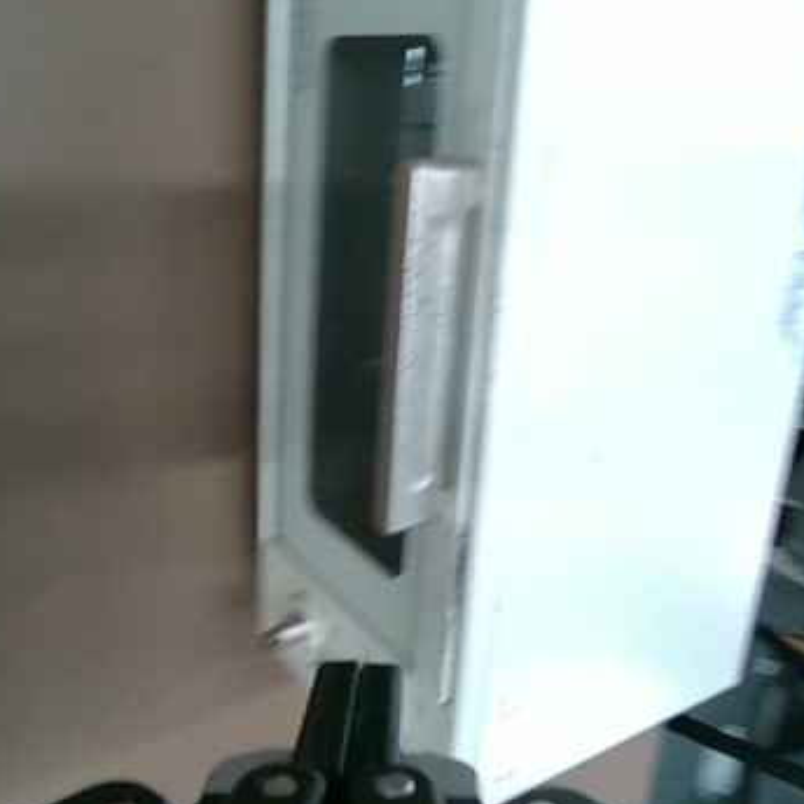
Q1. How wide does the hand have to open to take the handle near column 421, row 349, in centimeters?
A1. 2.5

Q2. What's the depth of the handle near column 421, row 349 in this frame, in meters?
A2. 0.312

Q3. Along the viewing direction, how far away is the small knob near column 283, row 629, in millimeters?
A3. 454

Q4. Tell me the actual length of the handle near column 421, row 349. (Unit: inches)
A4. 5.2

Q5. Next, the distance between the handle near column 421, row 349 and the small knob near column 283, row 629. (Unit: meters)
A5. 0.209

